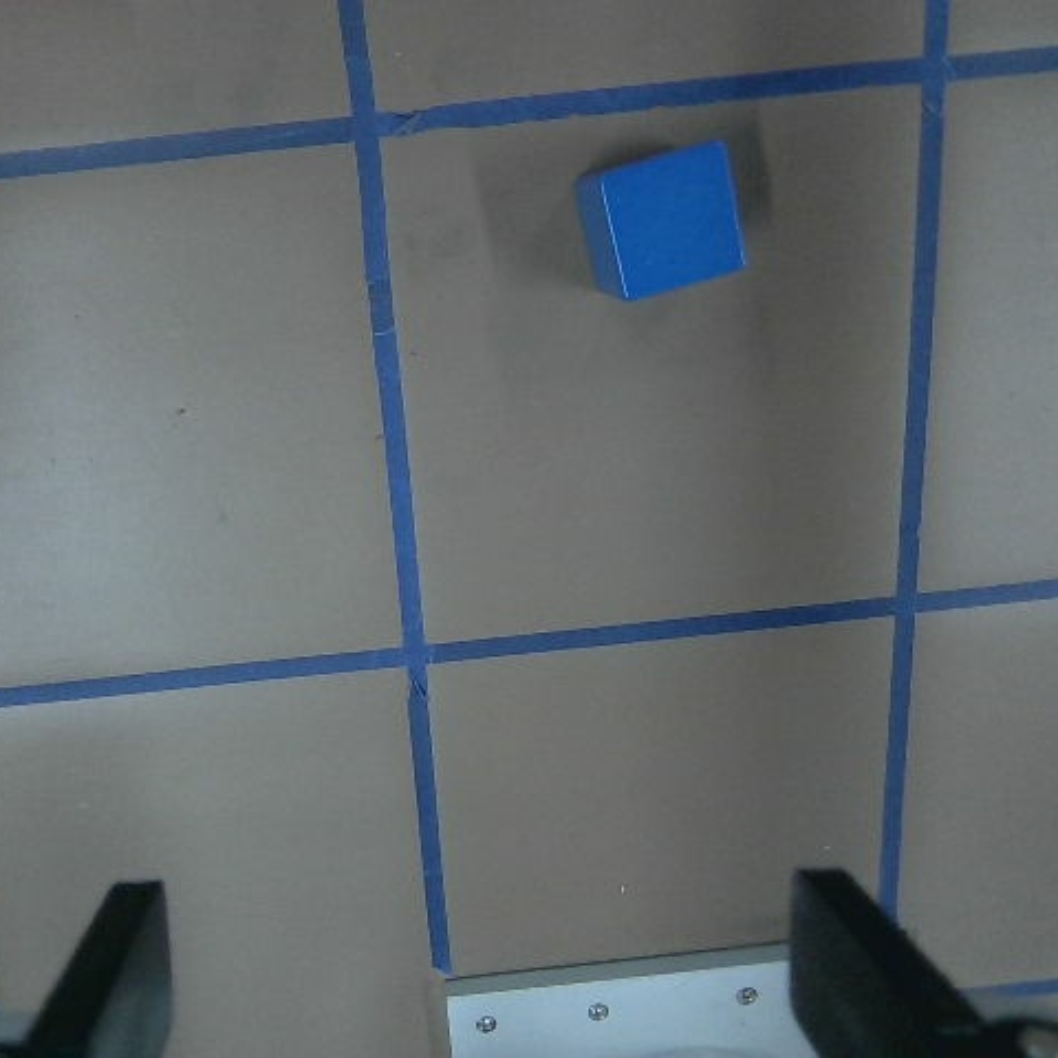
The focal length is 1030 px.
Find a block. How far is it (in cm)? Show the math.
Location: (660, 214)
Opposite edges: (647, 159), (678, 287)
Apparent size = sqrt((678 - 647)**2 + (287 - 159)**2) = 132 px
Actual size ~ 4.9 cm
Distance = focal length * actual size / apparent size = 1030 * 4.9 / 132 = 38.2 cm
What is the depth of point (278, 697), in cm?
50.0
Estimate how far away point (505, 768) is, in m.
0.515
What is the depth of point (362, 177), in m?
0.431
